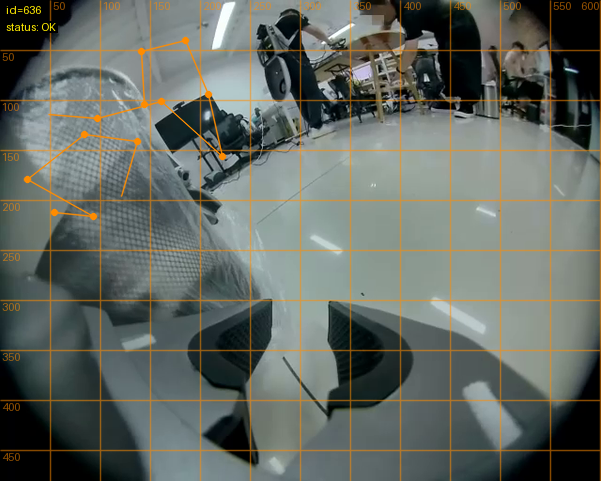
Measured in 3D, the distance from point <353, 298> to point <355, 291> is 0.3 in.
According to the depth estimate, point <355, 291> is 5.2 in from the camera.
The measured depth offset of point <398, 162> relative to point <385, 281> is 6.3 in.
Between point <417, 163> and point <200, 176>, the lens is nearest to point <417, 163>.
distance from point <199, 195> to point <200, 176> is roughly 123.3 in
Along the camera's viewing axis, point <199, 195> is 11.1 in out.
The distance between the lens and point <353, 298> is 5.0 in.
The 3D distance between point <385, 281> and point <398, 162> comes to 12.5 in.
